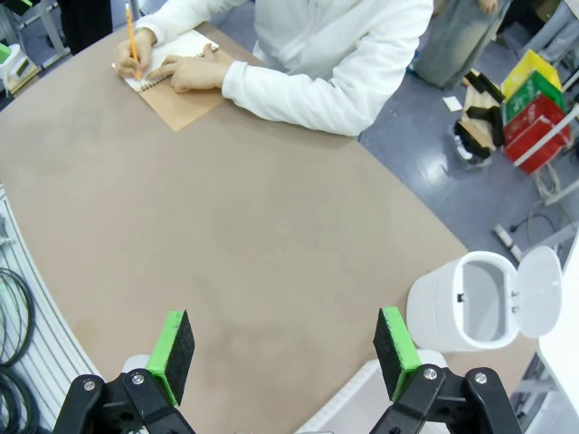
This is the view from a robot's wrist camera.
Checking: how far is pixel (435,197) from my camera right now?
166.8 centimeters
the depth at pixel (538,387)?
65.4 centimeters
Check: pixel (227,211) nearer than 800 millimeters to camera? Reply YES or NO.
YES
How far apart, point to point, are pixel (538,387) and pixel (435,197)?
118.5 centimeters
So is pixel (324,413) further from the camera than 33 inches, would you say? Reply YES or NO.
NO
